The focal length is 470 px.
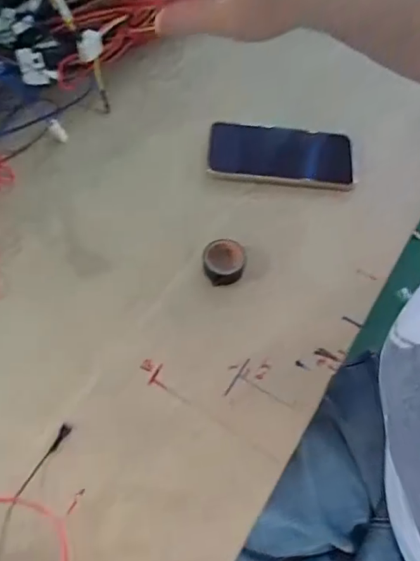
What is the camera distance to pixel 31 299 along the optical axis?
435mm

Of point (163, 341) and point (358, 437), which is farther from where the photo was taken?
point (358, 437)

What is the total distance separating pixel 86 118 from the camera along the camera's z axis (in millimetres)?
559

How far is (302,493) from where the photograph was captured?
45.3cm

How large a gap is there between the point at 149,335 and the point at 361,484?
0.260 meters

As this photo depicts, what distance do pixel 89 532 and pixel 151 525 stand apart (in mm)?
45

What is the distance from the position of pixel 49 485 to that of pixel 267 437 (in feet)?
0.573

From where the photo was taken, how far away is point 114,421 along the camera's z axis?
38.2 centimetres

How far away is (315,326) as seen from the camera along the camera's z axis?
44.1cm

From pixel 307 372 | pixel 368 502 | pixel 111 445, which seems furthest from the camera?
pixel 368 502

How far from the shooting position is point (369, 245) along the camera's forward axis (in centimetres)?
49.0

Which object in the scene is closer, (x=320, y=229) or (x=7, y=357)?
(x=7, y=357)

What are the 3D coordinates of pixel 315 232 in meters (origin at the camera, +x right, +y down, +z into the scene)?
(0.110, -0.049, 0.496)

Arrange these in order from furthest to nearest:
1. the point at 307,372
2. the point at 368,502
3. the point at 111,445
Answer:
1. the point at 368,502
2. the point at 307,372
3. the point at 111,445

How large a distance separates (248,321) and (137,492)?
0.586ft

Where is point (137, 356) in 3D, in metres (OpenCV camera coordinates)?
(-0.064, 0.067, 0.413)

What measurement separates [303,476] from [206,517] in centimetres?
14.0

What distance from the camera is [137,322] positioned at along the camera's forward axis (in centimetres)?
42.9

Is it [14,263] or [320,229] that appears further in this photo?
[320,229]

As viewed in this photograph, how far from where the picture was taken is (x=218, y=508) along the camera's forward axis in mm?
358

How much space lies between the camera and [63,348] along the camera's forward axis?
0.412 m

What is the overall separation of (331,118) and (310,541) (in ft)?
1.456

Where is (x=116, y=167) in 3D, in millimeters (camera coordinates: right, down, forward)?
(-108, -129, 550)
